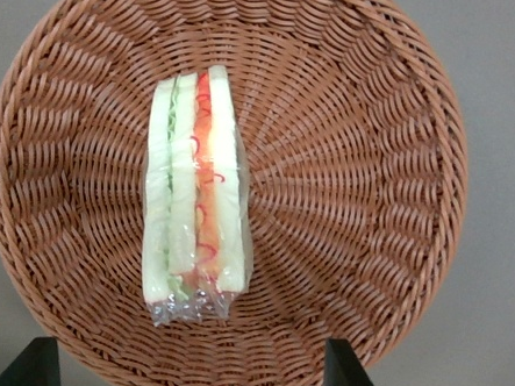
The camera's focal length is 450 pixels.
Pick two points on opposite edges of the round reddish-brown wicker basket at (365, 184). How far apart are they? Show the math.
True size ≈ 28.7 cm
Edge pixels: (57, 4), (395, 343)
Apparent size = √((395 − 57)² + (343 − 4)²) = 479 px
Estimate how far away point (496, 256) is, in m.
0.332
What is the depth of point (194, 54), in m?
0.298
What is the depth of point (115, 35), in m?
0.284
